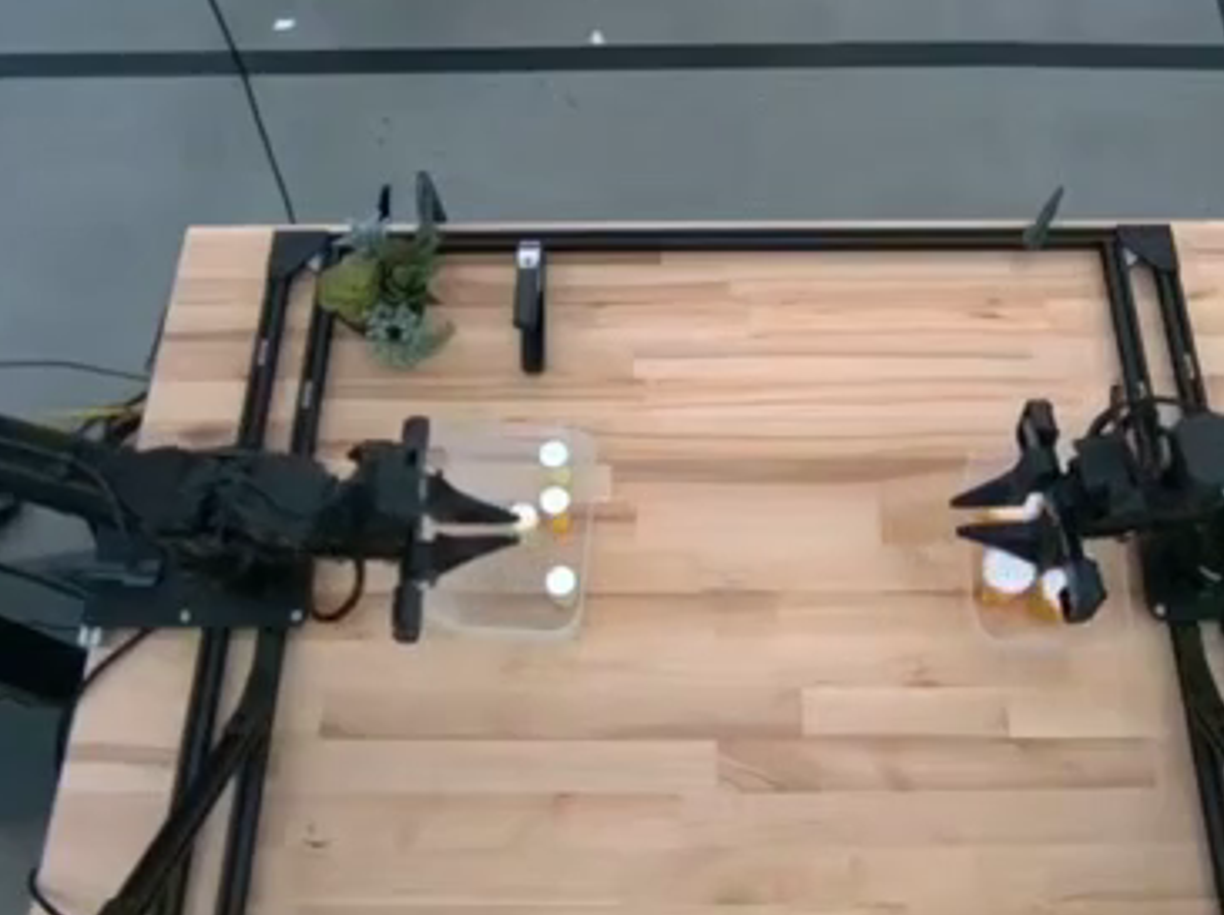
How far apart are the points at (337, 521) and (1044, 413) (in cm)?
57.6
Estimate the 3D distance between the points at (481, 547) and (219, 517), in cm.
19.7
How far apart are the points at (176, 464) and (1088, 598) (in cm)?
70.0
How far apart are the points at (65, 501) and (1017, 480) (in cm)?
77.2
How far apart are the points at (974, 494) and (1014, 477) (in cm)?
3.6
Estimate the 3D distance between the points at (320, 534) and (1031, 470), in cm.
56.5
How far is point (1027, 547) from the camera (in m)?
0.867
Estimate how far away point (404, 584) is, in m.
0.820
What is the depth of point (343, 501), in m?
0.842
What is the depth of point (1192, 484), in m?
0.799
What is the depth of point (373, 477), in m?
0.812
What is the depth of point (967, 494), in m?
0.873
